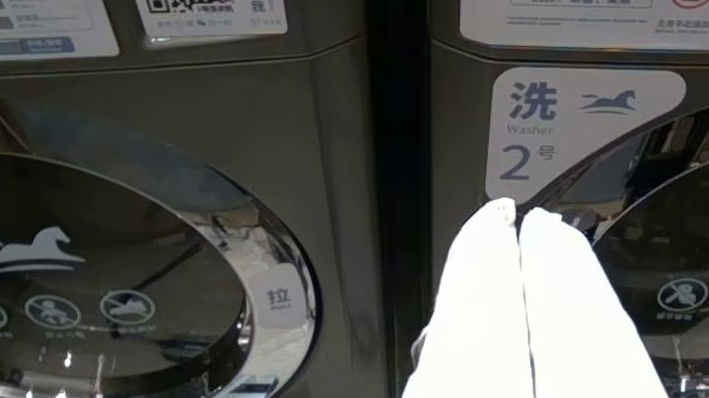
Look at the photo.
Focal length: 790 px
Looking through the camera, the point at (271, 140) is about 67.3 cm away.
From the viewpoint of this photo, the point at (153, 346) is 89.2 cm away.
Looking through the camera, the point at (93, 154) is about 68.4 cm away.
Of the point at (51, 229) and the point at (435, 66), nearest the camera position is the point at (435, 66).
